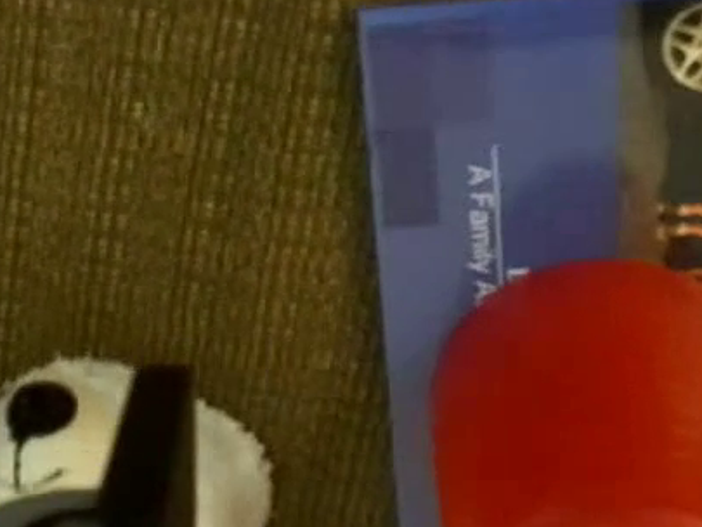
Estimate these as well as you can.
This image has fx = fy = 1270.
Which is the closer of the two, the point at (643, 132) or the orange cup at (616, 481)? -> It's the orange cup at (616, 481).
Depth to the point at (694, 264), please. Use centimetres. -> About 27.3 cm.
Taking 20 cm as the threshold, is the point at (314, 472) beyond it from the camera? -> Yes
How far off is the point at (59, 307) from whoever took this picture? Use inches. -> Roughly 12.0 in.
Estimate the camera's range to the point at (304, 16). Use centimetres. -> It's 27.0 cm away.
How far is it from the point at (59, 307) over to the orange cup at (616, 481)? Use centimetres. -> I get 14.7 cm.
